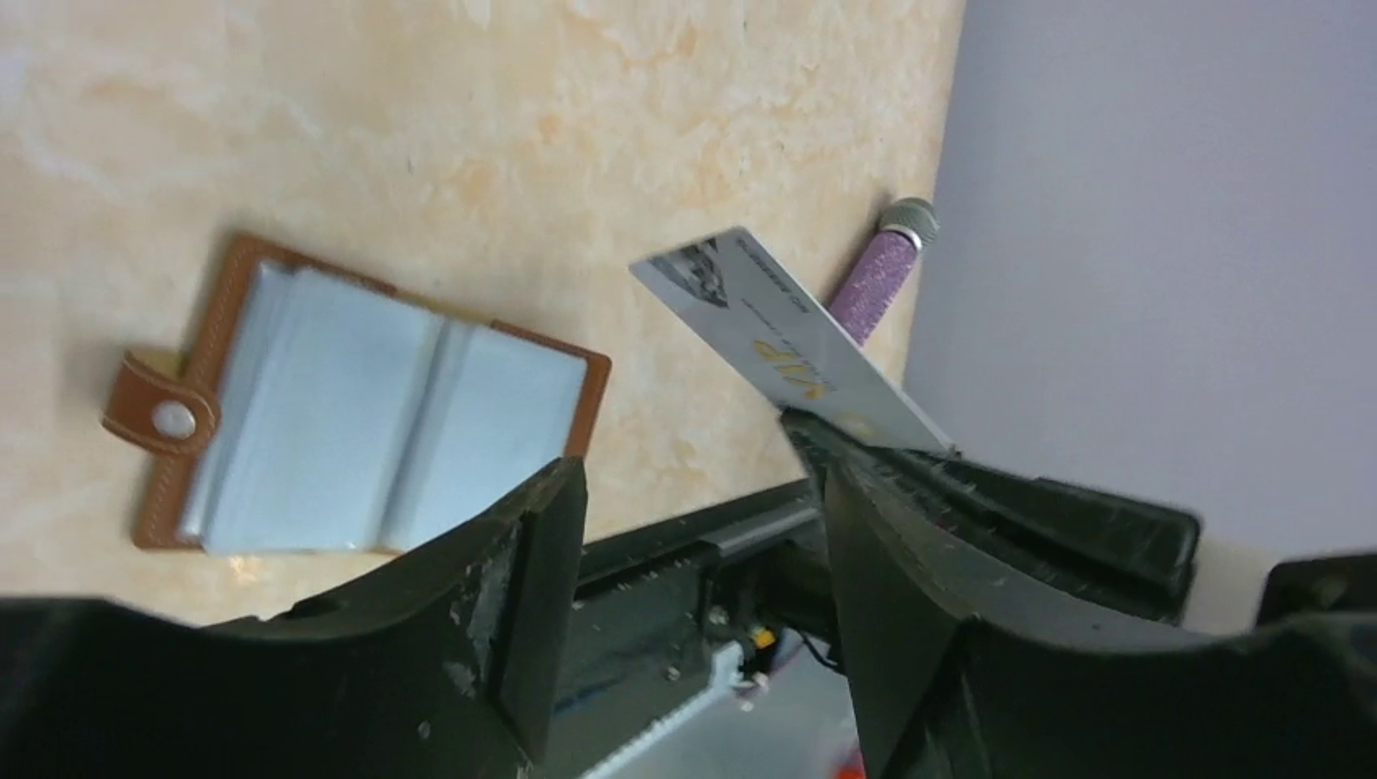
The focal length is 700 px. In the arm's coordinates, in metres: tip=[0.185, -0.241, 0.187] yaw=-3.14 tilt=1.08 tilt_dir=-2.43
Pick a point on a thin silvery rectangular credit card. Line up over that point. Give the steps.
Thin silvery rectangular credit card: pixel (720, 279)
Where the gripper would land: (316, 374)
Offset right in the picture ≈ 0.026 m
Offset up in the picture ≈ 0.040 m
Picture right, in the arm's axes = (cos(yaw), sin(yaw)) = (cos(-3.14), sin(-3.14)) = (-1.000, -0.002)
Picture up, in the arm's axes = (-sin(yaw), cos(yaw)) = (0.002, -1.000)
Move = offset right · picture right + offset up · picture up = 0.026 · (-1.000, -0.002) + 0.040 · (0.002, -1.000) = (-0.026, -0.040) m
Target = tip + move = (0.185, -0.241) + (-0.026, -0.040) = (0.159, -0.281) m
Distance to move = √((-0.026)² + (-0.040)²) = 0.048 m
Lined up before moving (within 0.02 m)? 0.048 ≥ 0.02, so no
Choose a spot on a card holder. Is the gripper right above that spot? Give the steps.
Card holder: pixel (447, 417)
Where the gripper would land: (316, 374)
Offset right in the picture ≈ 0.046 m
Offset up in the picture ≈ -0.025 m
Picture right, in the arm's axes = (cos(yaw), sin(yaw)) = (cos(-3.14), sin(-3.14)) = (-1.000, -0.002)
Picture up, in the arm's axes = (-sin(yaw), cos(yaw)) = (0.002, -1.000)
Move = offset right · picture right + offset up · picture up = 0.046 · (-1.000, -0.002) + (-0.025) · (0.002, -1.000) = (-0.046, 0.025) m
Target = tip + move = (0.185, -0.241) + (-0.046, 0.025) = (0.139, -0.216) m
Distance to move = √((-0.046)² + 0.025²) = 0.052 m
Lined up (within 0.02 m)? 0.052 ≥ 0.02, so no
